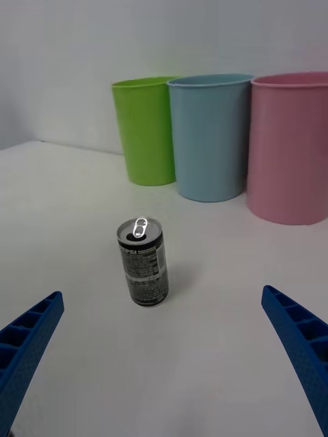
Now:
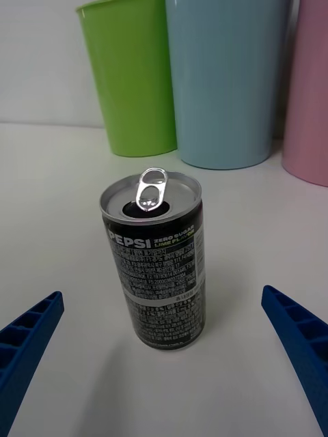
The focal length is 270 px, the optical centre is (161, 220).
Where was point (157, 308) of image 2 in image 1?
[139, 282]
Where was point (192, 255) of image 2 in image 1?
[155, 258]
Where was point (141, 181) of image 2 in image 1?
[136, 223]
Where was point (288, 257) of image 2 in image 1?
[224, 264]
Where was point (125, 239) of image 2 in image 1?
[126, 249]
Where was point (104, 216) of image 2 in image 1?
[118, 239]
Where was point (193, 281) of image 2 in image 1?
[157, 271]
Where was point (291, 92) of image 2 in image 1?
[248, 156]
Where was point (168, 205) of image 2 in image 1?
[146, 236]
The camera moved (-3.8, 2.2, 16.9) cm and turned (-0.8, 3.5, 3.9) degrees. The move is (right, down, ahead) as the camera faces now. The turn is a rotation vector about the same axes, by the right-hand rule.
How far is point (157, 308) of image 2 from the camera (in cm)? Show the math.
Same point in image 1: (139, 282)
Lens distortion: small
With the camera's turn undone = (139, 282) rotated by (0.8, -3.5, -3.9) degrees = (127, 280)
Shift in x = 127 - 157 = -30 px
Pixels from centre = 127 - 161 = -34 px
Depth = (focal length * move right - pixels from centre * move ahead) / shift = (270 * (-3.8) - (-34) * 16.9) / (-30) = (-1026 - (-574.6)) / (-30) = -451.4 / (-30) = 15.0 cm
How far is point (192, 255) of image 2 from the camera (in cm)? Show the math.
Same point in image 1: (155, 258)
Lens distortion: small
With the camera's turn undone = (155, 258) rotated by (0.8, -3.5, -3.9) degrees = (141, 255)
Shift in x = 141 - 192 = -51 px
Pixels from centre = 141 - 161 = -20 px
Depth = (focal length * move right - pixels from centre * move ahead) / shift = (270 * (-3.8) - (-20) * 16.9) / (-51) = (-1026 - (-338)) / (-51) = -688 / (-51) = 13.5 cm
